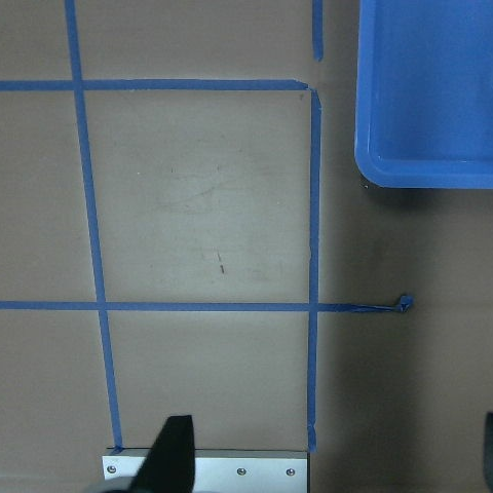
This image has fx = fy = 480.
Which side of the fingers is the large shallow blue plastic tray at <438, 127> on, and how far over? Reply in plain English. The lateral move that lines the hand up with the large shallow blue plastic tray at <438, 127> is 121 millimetres right.
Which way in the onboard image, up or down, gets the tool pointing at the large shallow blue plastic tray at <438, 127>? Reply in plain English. To point right at the large shallow blue plastic tray at <438, 127>, the image-frame shift for the gripper is up.
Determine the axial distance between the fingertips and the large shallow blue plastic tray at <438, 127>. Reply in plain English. The forward offset of the large shallow blue plastic tray at <438, 127> from the gripper's fingertips along the gripper's pointing direction is 344 millimetres.
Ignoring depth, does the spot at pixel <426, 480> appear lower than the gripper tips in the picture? Yes.
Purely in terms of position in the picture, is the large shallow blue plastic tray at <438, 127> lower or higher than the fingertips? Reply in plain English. In the picture, the large shallow blue plastic tray at <438, 127> appears higher than the fingertips.
